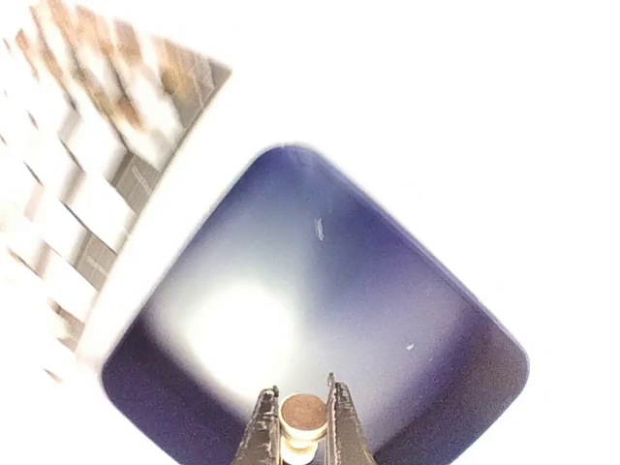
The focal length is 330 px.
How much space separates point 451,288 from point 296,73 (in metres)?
0.179

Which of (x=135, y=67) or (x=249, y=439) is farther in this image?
(x=135, y=67)

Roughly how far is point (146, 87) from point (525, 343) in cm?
33.6

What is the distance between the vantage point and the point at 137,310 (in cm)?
21.8

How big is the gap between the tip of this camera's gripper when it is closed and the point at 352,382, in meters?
0.127

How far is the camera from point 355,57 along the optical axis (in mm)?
210

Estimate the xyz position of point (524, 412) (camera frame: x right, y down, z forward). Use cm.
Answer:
(17.1, 13.9, 19.2)

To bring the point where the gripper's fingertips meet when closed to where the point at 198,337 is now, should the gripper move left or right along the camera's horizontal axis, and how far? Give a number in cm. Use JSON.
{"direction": "left", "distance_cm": 7.3}

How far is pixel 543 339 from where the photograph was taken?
0.192 metres

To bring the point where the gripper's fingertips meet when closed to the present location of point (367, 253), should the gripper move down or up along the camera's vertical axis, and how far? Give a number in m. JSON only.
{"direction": "up", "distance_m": 0.039}

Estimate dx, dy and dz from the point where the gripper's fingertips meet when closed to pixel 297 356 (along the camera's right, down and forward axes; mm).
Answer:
(-3, 29, 117)

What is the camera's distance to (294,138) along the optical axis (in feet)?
0.701

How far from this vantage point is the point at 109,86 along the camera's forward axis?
218 mm

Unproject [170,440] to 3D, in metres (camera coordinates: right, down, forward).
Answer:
(-0.083, 0.131, 0.171)

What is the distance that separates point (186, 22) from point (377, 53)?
0.156 meters

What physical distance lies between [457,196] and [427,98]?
70mm

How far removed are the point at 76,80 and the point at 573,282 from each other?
0.434 meters

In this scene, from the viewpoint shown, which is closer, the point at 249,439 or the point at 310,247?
the point at 249,439

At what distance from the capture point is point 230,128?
0.715 feet

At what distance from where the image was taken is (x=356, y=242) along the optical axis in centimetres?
20.8

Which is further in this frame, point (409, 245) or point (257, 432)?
point (409, 245)

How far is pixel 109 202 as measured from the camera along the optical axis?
0.213 metres

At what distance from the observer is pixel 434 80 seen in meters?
0.204

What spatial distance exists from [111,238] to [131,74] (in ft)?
0.425

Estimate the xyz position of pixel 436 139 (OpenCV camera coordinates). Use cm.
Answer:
(8.9, -6.2, 20.4)
